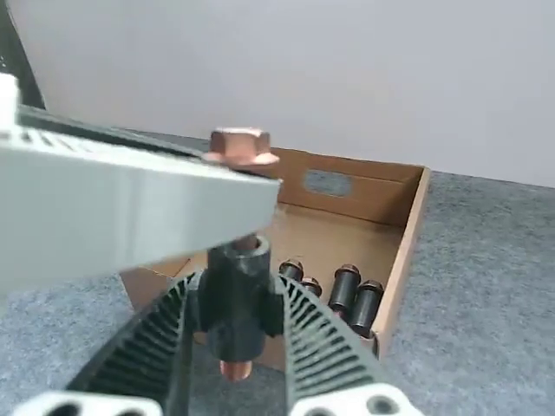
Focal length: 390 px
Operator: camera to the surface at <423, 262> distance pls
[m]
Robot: 0.342m, roughly.
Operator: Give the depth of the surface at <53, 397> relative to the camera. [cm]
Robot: Approximately 7.1cm.
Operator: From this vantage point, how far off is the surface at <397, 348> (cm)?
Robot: The camera is 26.9cm from the surface at <397, 348>.
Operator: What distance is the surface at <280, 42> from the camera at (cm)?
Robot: 46.2cm.
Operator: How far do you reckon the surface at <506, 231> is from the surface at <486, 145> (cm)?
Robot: About 11.2cm, straight-line.
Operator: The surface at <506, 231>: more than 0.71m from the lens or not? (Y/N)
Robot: N
